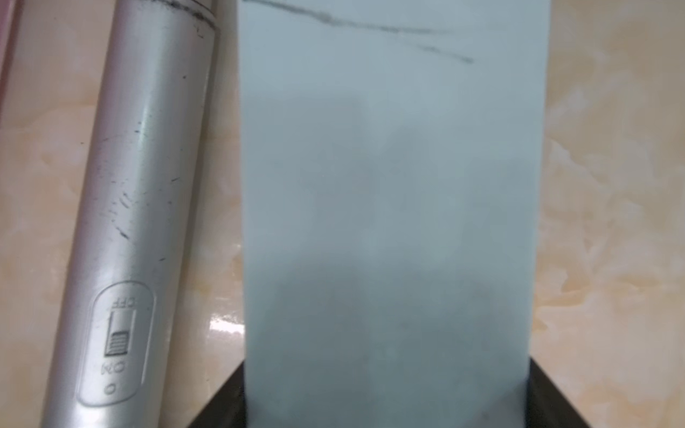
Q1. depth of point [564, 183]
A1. 0.153 metres

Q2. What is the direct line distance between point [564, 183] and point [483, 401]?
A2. 0.113 metres

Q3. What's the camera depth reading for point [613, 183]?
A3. 0.152 metres

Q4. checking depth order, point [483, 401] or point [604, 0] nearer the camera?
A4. point [483, 401]

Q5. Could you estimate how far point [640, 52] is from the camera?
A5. 0.143 metres

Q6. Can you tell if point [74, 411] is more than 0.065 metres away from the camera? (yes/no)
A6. yes

